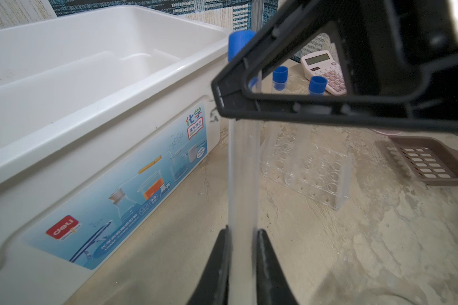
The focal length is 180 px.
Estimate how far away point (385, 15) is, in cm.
5.7
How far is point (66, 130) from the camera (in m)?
0.107
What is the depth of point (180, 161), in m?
0.241
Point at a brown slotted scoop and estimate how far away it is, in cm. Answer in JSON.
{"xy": [438, 164], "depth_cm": 32.2}
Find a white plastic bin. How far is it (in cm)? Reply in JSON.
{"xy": [140, 104], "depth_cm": 15.1}
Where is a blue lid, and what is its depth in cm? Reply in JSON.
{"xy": [240, 37], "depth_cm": 7.9}
